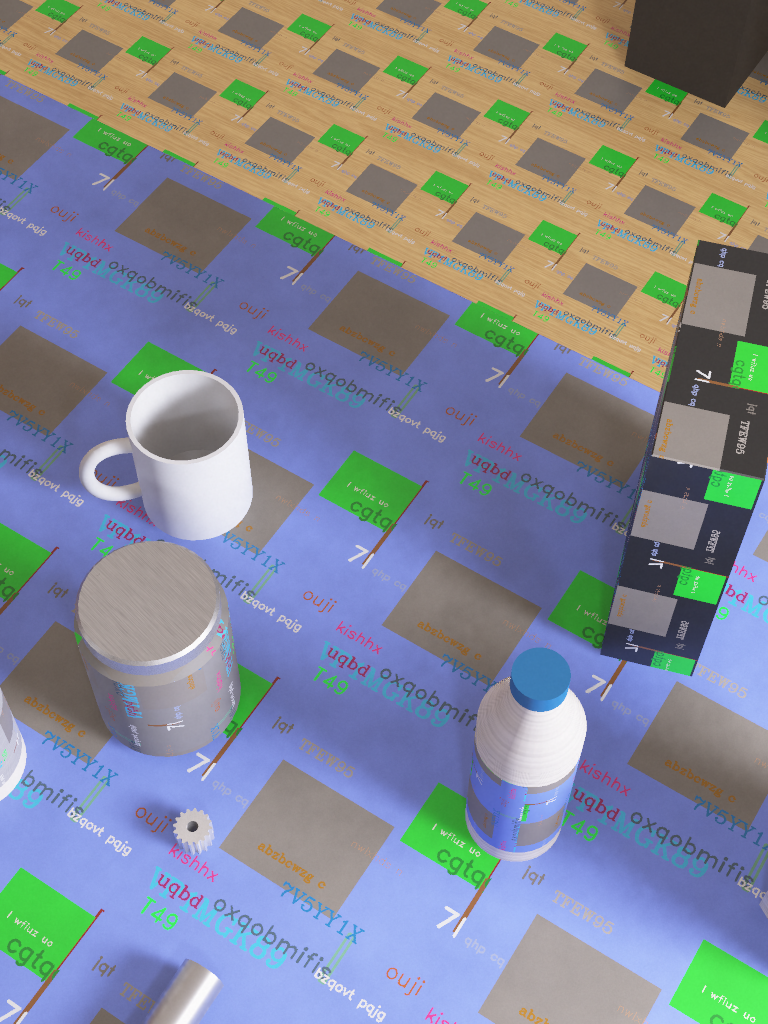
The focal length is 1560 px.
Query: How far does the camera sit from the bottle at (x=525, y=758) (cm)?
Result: 81.5
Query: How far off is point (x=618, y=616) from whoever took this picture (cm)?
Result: 95.9
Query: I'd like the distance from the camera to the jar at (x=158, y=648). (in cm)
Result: 86.9
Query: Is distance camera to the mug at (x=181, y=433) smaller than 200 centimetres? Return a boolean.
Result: true
